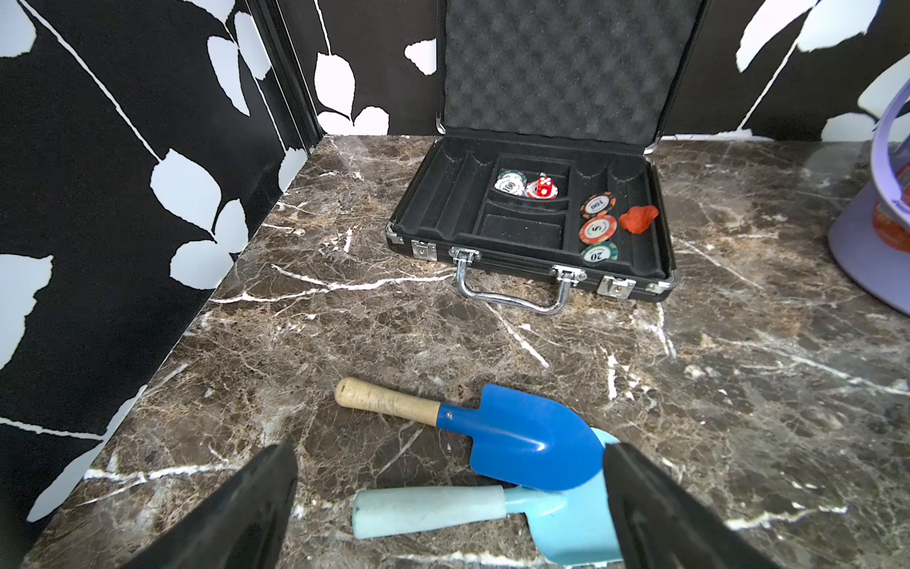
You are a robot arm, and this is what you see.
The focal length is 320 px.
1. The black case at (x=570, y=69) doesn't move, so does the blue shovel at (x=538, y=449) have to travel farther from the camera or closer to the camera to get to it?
farther
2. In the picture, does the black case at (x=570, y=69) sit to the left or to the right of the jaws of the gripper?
right
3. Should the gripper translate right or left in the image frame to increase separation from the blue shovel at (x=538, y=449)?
left
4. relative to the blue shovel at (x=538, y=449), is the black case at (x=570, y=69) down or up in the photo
up
